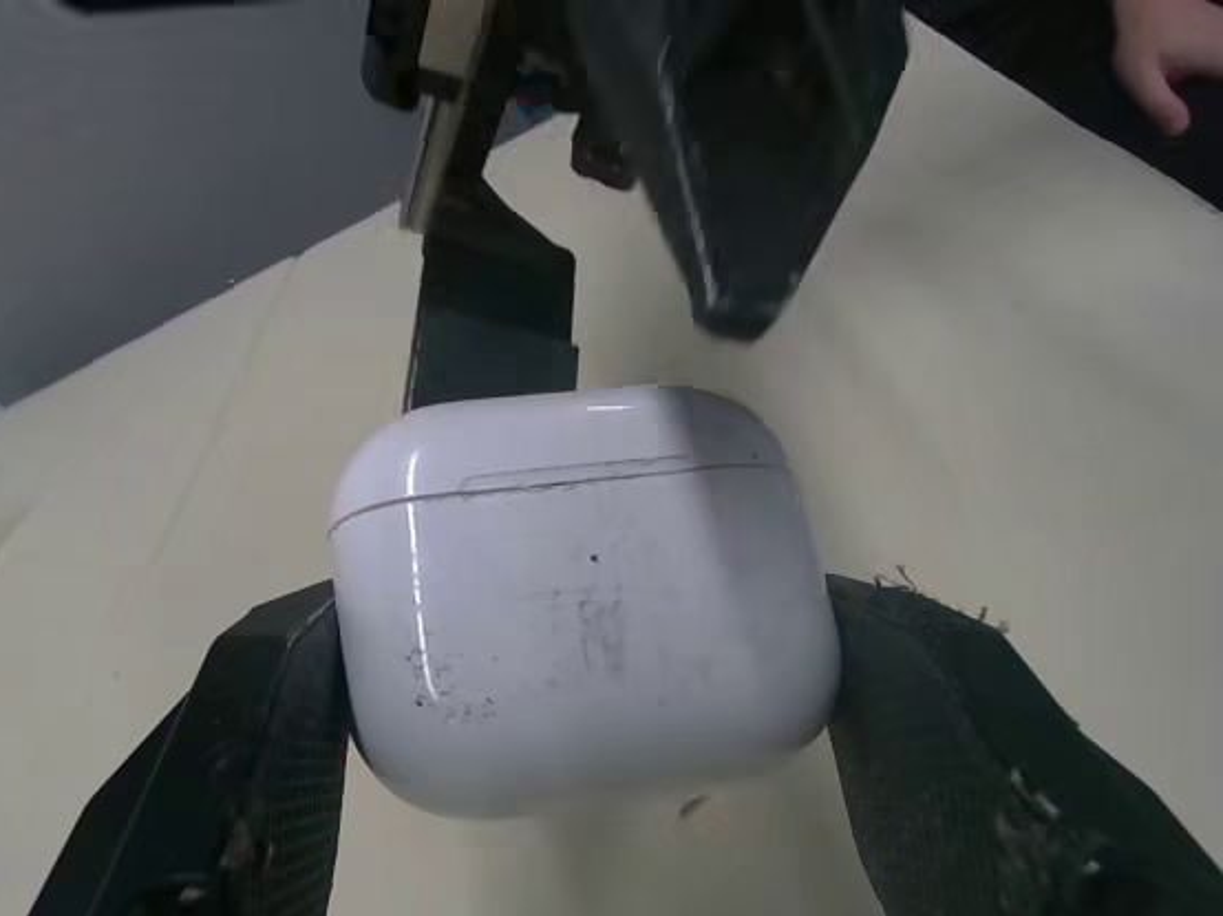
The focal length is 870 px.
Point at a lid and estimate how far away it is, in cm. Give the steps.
Location: (583, 435)
Edges: (344, 472), (753, 416)
Size in pixels = √((753 − 344)² + (472 − 416)²) = 413 px
Real size ≈ 4.4 cm
Depth = focal length × real size / size in pixels = 870 × 4.4 / 413 = 9.3 cm
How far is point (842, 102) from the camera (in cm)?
6.7
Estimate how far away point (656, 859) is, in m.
0.163
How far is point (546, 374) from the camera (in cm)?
13.5
